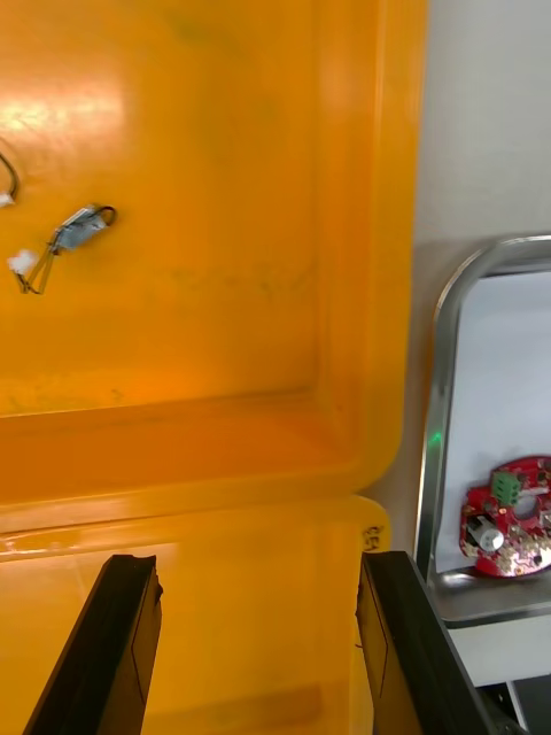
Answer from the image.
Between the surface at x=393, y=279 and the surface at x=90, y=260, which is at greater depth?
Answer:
The surface at x=90, y=260
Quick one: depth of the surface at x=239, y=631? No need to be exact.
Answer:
About 318mm
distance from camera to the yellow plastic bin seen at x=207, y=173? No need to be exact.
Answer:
About 202mm
